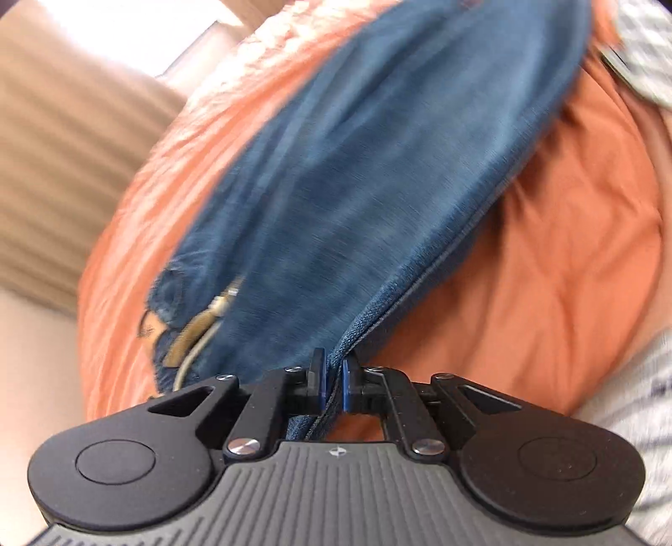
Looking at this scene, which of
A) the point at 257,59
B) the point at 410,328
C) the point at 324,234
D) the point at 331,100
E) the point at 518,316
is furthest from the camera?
the point at 257,59

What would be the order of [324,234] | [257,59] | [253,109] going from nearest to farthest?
1. [324,234]
2. [253,109]
3. [257,59]

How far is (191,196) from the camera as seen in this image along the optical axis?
0.521m

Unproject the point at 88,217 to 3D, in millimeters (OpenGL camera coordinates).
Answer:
(-1376, 346, -1308)

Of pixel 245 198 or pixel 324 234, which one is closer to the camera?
pixel 324 234

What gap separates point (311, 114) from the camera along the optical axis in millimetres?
417

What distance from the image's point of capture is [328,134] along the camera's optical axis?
363 millimetres

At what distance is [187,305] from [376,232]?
267 millimetres

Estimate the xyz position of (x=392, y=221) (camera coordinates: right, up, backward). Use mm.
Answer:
(42, 48, -254)

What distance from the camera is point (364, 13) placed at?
0.516m

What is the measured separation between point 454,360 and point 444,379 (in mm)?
101

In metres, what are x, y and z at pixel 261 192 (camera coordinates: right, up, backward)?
(-0.102, 0.114, -0.392)

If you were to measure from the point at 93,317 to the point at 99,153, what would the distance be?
44.11 inches

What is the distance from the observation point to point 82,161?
116.4cm

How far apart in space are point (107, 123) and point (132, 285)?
52.31 inches

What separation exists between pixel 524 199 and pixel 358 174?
151 mm

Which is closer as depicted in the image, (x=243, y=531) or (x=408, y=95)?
(x=243, y=531)

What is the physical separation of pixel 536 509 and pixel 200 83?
81.76 inches

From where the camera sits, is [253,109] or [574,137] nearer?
[574,137]

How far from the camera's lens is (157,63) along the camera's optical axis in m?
1.339

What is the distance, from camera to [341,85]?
41.4 centimetres

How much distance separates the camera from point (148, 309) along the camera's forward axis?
44.0 cm

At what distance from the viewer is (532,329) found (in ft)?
0.542
